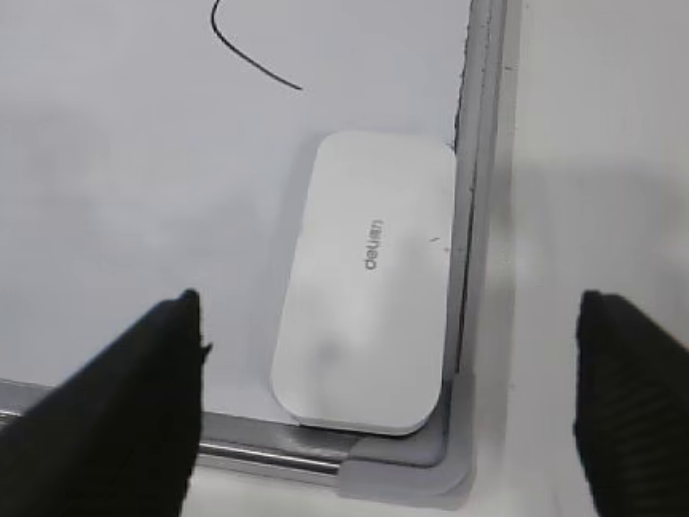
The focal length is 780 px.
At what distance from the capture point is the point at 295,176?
36.9 centimetres

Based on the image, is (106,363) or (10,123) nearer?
(106,363)

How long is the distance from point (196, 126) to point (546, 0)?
211mm

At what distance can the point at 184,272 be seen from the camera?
345mm

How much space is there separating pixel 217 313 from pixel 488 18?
219 mm

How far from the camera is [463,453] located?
0.296 meters

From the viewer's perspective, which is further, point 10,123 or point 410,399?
point 10,123

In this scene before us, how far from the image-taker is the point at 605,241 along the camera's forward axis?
13.82 inches

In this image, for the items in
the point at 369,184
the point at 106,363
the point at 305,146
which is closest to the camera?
the point at 106,363

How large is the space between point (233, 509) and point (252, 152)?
16.0 centimetres

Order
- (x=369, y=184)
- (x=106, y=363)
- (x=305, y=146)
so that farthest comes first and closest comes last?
(x=305, y=146), (x=369, y=184), (x=106, y=363)

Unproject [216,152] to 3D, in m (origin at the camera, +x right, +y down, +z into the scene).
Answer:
(-0.062, -0.051, 0.377)

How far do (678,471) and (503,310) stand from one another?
251 mm

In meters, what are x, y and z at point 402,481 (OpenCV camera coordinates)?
(0.021, 0.080, 0.292)

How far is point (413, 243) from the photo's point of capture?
0.310m

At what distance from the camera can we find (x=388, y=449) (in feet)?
0.968

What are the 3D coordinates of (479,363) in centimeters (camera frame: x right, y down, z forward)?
(5.6, 4.3, 32.5)

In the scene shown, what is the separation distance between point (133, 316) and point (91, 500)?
262 mm

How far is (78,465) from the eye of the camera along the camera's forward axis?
0.259 ft

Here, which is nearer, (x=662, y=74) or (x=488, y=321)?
(x=488, y=321)

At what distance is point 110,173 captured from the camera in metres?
0.373

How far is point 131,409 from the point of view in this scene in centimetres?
9.3

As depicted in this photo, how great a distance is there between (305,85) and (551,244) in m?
0.148
